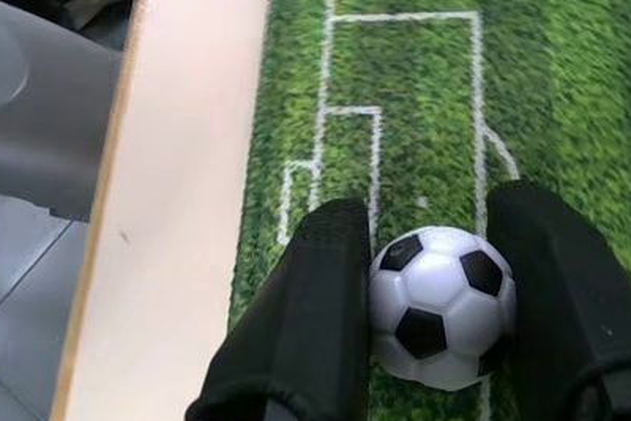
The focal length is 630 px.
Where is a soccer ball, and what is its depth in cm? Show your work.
Location: (442, 305)
Endpoints: (442, 226), (442, 390)
Size in the image = 390 - 226 = 164 px
Actual size ≈ 2.1 cm
Distance from the camera = focal length · actual size / size in the image = 630 · 2.1 / 164 = 8.1 cm
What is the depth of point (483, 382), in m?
0.094
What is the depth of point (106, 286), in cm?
11.0
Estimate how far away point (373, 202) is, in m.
0.108
